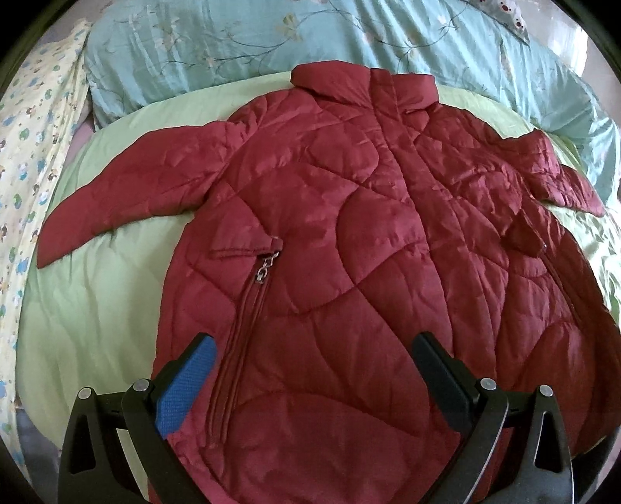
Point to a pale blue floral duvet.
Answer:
(272, 39)

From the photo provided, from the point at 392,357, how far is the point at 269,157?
278 millimetres

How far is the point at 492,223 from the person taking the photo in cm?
25.7

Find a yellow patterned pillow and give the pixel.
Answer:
(27,155)

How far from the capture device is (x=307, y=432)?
155 millimetres

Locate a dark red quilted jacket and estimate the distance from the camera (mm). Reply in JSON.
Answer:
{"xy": [349, 240], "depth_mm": 239}

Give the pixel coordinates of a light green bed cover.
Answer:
(97, 295)

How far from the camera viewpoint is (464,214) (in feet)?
0.87

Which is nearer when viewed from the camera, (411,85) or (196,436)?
(196,436)

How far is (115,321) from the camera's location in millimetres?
231

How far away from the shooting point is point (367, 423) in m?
0.16

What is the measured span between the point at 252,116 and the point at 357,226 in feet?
0.86

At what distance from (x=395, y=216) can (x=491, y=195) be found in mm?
186

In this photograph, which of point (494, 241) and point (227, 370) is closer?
point (227, 370)

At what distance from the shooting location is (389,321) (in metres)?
0.20

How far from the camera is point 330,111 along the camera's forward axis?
0.38 m

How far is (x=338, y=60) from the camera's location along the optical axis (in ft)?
1.27

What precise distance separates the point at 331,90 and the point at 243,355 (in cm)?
45.7

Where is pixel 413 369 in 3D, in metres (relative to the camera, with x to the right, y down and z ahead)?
(0.088, 0.095, 0.179)

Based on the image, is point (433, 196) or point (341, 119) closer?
point (433, 196)

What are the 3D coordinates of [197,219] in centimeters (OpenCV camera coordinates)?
(-13.7, -4.7, 26.7)
